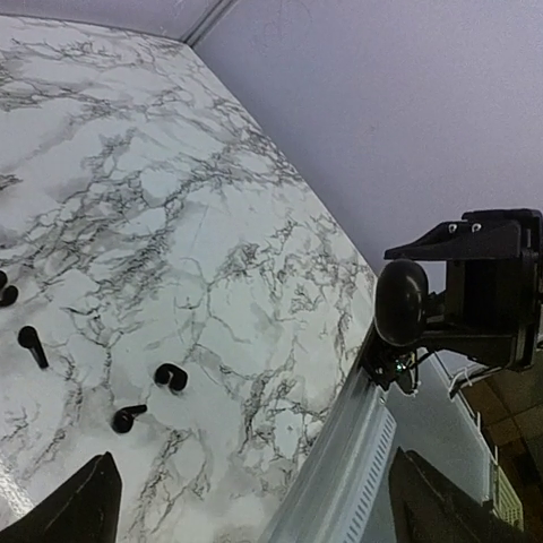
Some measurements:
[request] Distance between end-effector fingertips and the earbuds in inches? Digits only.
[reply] 8.3
